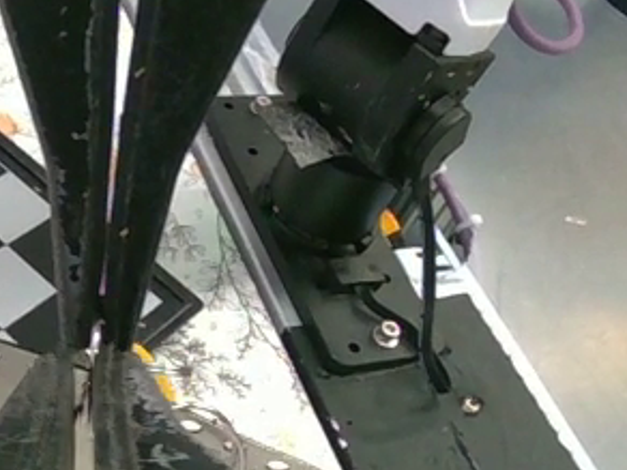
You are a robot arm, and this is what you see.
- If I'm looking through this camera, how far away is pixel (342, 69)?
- 17.0 in.
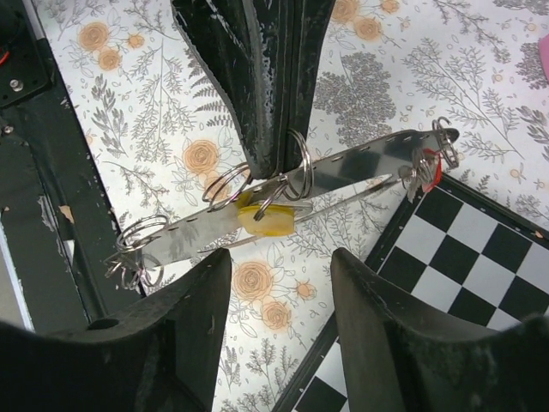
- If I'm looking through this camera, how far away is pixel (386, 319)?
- 3.0 in.
